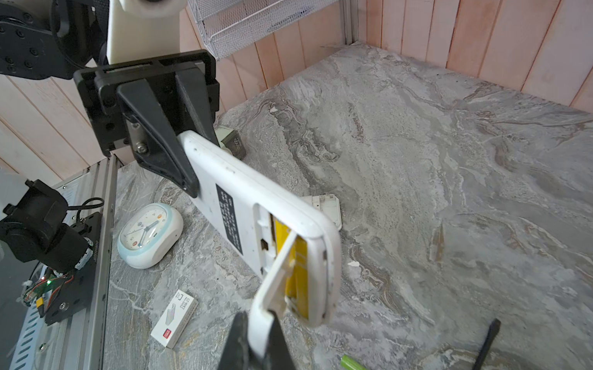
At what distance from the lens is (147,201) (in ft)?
1.568

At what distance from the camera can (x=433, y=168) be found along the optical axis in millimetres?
399

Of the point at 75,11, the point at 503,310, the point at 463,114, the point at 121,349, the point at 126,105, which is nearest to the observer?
the point at 126,105

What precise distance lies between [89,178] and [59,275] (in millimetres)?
289

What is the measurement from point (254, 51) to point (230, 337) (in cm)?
70.8

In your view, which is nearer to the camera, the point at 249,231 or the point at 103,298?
the point at 249,231

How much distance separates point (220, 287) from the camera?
337 millimetres

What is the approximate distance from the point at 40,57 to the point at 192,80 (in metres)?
0.145

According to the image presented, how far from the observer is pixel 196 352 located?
0.290 m

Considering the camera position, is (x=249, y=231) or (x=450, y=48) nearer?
(x=249, y=231)

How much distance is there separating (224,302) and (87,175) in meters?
0.545

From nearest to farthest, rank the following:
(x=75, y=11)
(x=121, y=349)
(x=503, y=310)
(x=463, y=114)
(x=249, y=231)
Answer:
(x=249, y=231)
(x=75, y=11)
(x=503, y=310)
(x=121, y=349)
(x=463, y=114)

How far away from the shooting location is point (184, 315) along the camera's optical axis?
30.4 cm

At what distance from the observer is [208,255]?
0.373m

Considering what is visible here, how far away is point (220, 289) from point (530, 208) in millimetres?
372

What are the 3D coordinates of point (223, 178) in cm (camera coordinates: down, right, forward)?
(-0.3, -3.6, 12.0)

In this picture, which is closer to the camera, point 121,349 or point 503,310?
point 503,310

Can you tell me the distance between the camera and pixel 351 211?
378 millimetres

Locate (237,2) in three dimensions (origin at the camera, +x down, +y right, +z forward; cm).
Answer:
(-37.7, -13.1, 54.9)

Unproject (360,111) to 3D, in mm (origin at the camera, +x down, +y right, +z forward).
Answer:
(-134, 117, 523)

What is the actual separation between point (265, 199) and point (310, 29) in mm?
732

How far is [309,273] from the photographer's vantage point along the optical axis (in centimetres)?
9.6

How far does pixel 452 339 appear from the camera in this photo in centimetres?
26.8
